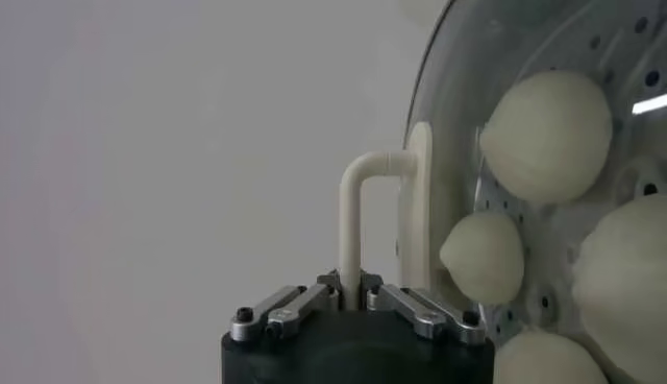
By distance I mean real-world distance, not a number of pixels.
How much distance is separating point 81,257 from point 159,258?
0.105 m

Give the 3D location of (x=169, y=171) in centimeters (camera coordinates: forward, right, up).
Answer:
(47.5, -22.8, 3.6)

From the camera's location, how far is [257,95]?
1.620 ft

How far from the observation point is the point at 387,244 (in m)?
0.497

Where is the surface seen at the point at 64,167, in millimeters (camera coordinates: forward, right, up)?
(471, -373, 42)

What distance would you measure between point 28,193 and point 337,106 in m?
0.442

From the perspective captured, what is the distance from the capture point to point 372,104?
0.507m

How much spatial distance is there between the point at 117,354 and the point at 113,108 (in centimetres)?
33.6

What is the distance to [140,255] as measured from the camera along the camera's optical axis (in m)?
0.464

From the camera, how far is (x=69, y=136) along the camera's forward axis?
47.4cm

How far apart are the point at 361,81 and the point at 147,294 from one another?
422 mm

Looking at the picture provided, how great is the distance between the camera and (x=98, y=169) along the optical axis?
18.61 inches

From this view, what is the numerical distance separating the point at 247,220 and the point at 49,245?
10.53 inches

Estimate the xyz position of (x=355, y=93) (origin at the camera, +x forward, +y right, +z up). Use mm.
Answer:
(506, 33, 153)

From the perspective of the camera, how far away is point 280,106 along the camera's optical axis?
495mm

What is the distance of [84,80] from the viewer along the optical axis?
48.1 centimetres

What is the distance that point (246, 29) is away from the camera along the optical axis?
503 millimetres

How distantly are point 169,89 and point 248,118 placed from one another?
0.120 metres
